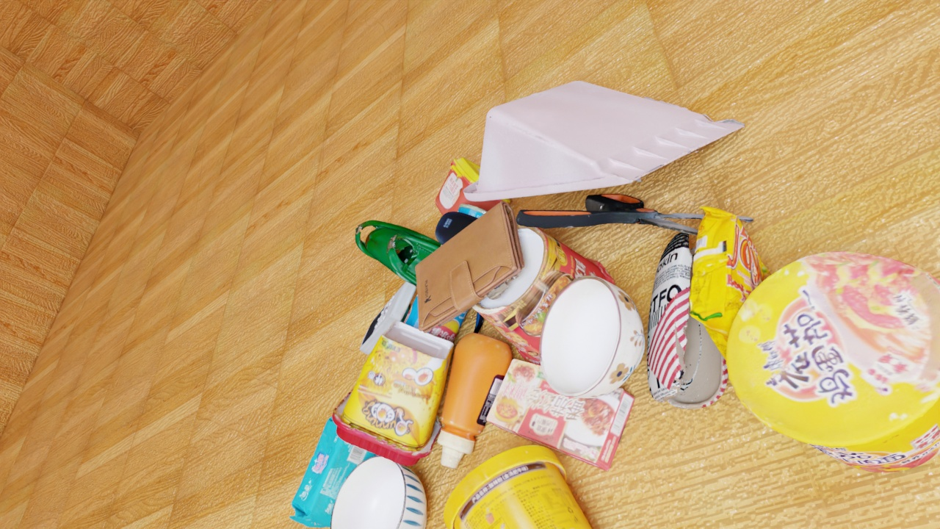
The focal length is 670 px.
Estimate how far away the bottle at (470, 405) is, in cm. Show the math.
Edges: (492, 337), (441, 464)
Real span ≈ 15.2 cm
Span in pixels = sqrt((492 - 441)^2 + (464 - 337)^2) = 137 px
Distance from the camera = focal length * real span / span in pixels = 670 * 15.2 / 137 = 74.3 cm
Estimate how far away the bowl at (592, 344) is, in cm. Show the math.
Edges: (591, 276), (591, 397)
Real span ≈ 11.3 cm
Span in pixels = 397 - 276 = 121 px
Distance from the camera = focal length * real span / span in pixels = 670 * 11.3 / 121 = 62.6 cm
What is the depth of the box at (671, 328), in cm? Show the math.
Edges: (686, 234), (686, 408)
Real span ≈ 16.0 cm
Span in pixels = 408 - 234 = 174 px
Distance from the camera = focal length * real span / span in pixels = 670 * 16.0 / 174 = 61.6 cm
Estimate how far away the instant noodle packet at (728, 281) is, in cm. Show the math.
Edges: (743, 217), (723, 356)
Real span ≈ 11.5 cm
Span in pixels = sqrt((743 - 723)^2 + (356 - 217)^2) = 140 px
Distance from the camera = focal length * real span / span in pixels = 670 * 11.5 / 140 = 55.0 cm
